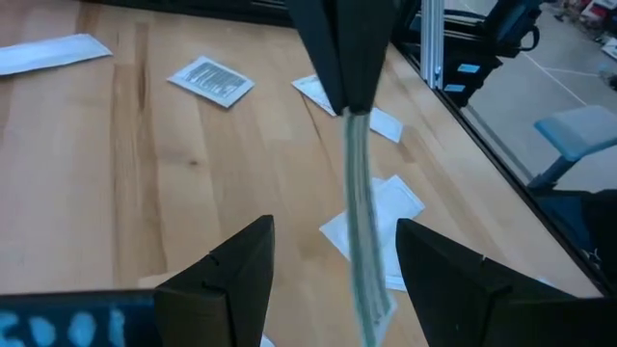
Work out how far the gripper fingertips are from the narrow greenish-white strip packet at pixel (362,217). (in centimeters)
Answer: It measures 1.6 centimeters.
